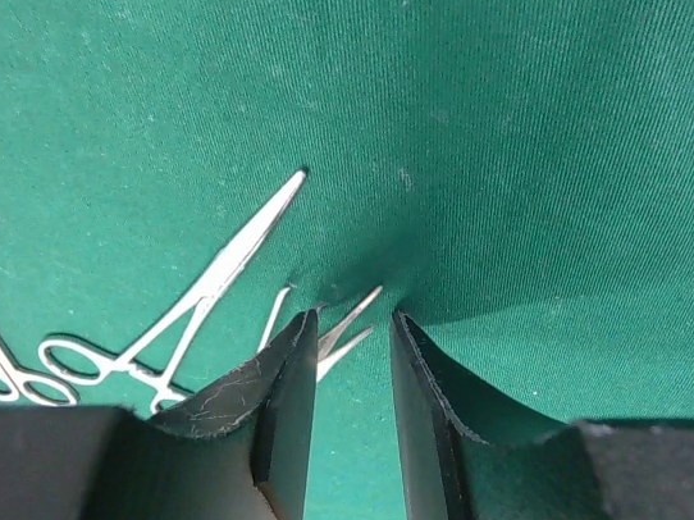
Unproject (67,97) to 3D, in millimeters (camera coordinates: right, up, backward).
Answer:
(-65, 38, -118)

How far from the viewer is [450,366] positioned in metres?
0.100

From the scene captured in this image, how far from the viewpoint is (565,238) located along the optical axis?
120 mm

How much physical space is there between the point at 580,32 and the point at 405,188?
0.156ft

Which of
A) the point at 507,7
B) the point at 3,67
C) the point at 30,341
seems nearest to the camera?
the point at 507,7

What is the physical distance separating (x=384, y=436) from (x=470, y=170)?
0.130 metres

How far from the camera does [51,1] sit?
0.102 metres

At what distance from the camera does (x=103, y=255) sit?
0.155m

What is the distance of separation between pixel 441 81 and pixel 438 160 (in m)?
0.018

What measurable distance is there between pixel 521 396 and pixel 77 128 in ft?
0.506

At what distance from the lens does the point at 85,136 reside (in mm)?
125

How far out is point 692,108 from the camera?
94 mm

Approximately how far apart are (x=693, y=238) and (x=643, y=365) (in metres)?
0.050

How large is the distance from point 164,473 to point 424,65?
0.274 ft

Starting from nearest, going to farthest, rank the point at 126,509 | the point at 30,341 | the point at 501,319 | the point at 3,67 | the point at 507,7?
the point at 126,509 → the point at 507,7 → the point at 3,67 → the point at 501,319 → the point at 30,341

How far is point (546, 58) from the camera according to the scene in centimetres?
9.2

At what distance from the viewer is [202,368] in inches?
7.55

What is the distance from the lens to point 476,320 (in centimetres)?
14.6

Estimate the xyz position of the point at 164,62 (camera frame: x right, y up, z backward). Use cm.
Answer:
(-3.9, 4.2, -10.7)

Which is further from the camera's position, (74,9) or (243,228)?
(243,228)

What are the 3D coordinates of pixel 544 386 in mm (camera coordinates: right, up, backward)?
(65, -41, -162)

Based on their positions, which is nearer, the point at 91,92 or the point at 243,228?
the point at 91,92

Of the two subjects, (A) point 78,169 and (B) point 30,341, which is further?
(B) point 30,341
